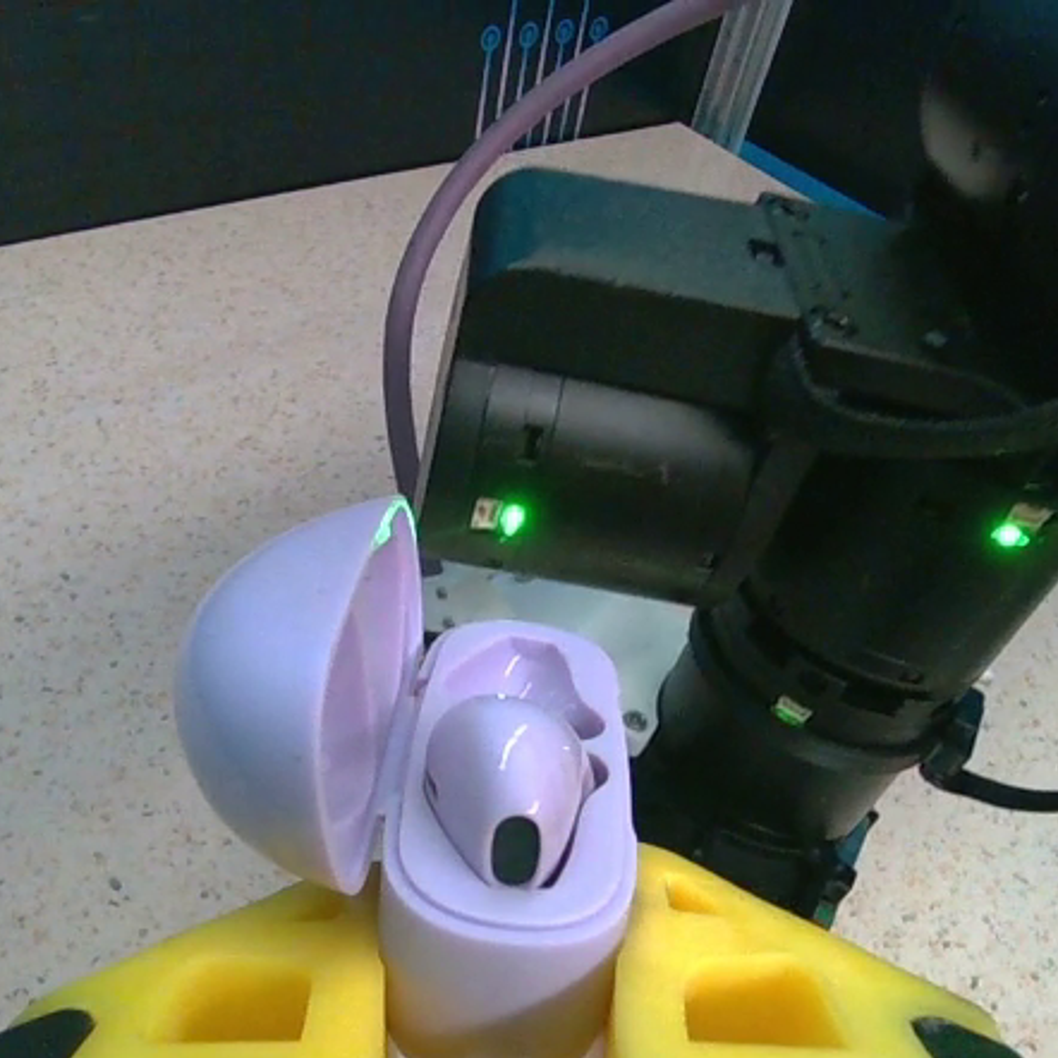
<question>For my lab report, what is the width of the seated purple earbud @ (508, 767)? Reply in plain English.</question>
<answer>0.5 inches wide.</answer>
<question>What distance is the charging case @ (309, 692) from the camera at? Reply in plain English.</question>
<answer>Somewhere near 2.6 inches.</answer>
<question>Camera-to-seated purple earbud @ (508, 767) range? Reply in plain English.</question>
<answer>Estimated at 2.7 inches.</answer>
